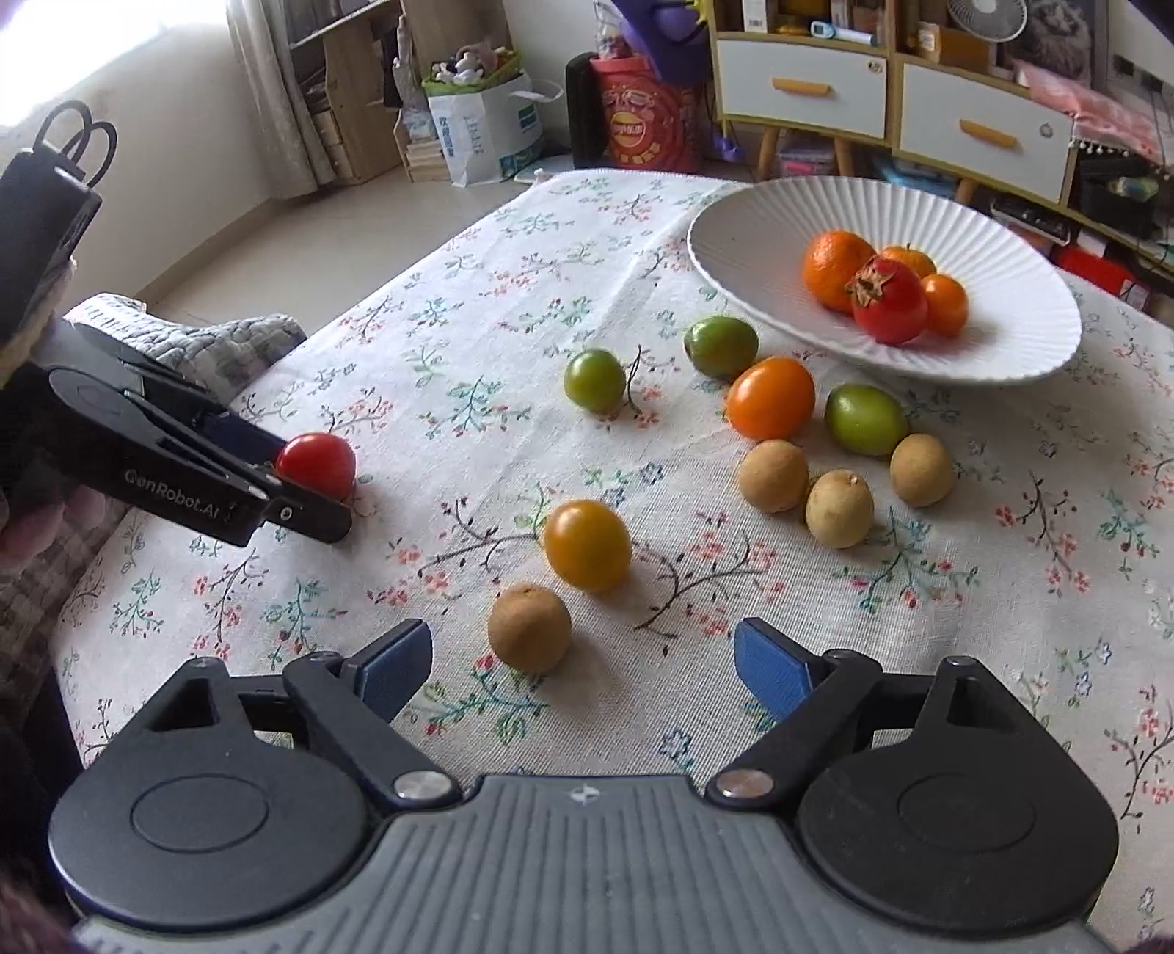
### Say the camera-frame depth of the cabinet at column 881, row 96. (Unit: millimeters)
around 713 mm

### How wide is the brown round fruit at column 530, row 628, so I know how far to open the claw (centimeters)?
around 3 cm

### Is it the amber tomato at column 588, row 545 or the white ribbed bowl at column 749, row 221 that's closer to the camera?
the amber tomato

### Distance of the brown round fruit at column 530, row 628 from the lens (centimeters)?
around 15 cm

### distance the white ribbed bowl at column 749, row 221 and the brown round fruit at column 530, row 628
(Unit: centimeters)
around 25 cm

